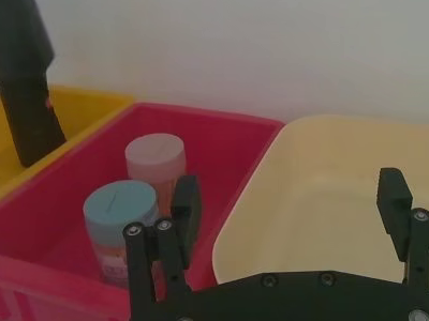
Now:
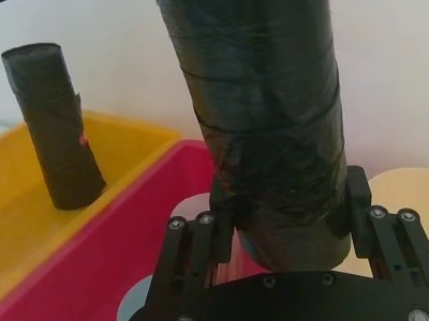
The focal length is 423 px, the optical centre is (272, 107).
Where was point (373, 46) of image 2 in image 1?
[292, 18]
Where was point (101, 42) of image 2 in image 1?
[63, 23]
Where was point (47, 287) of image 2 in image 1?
[23, 204]
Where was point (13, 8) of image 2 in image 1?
out of view
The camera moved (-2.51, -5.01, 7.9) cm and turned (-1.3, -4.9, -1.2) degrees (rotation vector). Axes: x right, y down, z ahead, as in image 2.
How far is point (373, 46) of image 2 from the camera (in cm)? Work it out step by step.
In image 1: (292, 18)
Lens distortion: small
Corrected for the turn = (292, 18) rotated by (1.3, 4.9, 1.2) degrees = (331, 8)
Shift in x = 331 - 373 = -42 px
Pixels from centre = 331 - 272 = 59 px
Depth = (focal length * move right - pixels from centre * move ahead) / shift = (423 * (-2.51) - 59 * 7.9) / (-42) = (-1061.73 - 466.1) / (-42) = -1527.83 / (-42) = 36.4 cm
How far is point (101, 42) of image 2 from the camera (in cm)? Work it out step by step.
In image 1: (63, 23)
Lens distortion: small
Corrected for the turn = (63, 23) rotated by (1.3, 4.9, 1.2) degrees = (107, 12)
Shift in y = 12 - 42 = -30 px
Pixels from centre = 12 - 107 = -95 px
Depth = (focal length * move down - pixels from centre * move ahead) / shift = (423 * (-5.01) - (-95) * 7.9) / (-30) = (-2119.23 - (-750.5)) / (-30) = -1368.73 / (-30) = 45.6 cm
